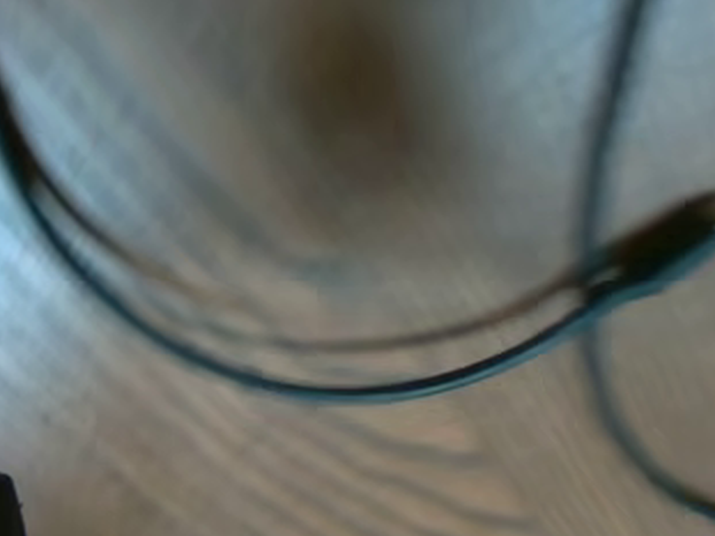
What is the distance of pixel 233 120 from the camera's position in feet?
0.49

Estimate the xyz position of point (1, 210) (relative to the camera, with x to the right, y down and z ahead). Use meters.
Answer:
(-0.073, -0.012, 0.156)

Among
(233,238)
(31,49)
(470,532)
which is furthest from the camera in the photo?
(470,532)

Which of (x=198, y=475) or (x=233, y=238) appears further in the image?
(x=198, y=475)

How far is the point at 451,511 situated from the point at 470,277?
2.97 inches

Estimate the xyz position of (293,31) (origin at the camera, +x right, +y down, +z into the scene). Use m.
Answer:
(-0.012, -0.045, 0.141)

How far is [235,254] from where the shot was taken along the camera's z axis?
0.537 ft

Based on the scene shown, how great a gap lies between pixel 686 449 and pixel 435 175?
10.9 centimetres

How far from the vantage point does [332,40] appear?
0.14 m

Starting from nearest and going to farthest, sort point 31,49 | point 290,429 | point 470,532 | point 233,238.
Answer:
point 31,49
point 233,238
point 290,429
point 470,532

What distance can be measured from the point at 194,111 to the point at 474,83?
0.182 feet

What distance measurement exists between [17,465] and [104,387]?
3.5 cm

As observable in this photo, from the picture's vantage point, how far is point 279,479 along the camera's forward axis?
197 mm

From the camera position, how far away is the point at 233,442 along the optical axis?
0.19 m

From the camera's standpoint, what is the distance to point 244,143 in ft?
0.50

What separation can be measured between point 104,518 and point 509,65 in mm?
154

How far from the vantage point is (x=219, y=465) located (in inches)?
7.62

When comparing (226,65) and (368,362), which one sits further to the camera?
(368,362)

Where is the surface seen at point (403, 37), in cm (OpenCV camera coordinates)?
(0.9, -4.4, 14.2)

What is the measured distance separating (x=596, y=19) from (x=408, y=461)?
11.8 centimetres

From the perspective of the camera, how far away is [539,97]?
14.9 cm

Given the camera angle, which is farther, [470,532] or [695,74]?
[470,532]

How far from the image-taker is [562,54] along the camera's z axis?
0.14 m
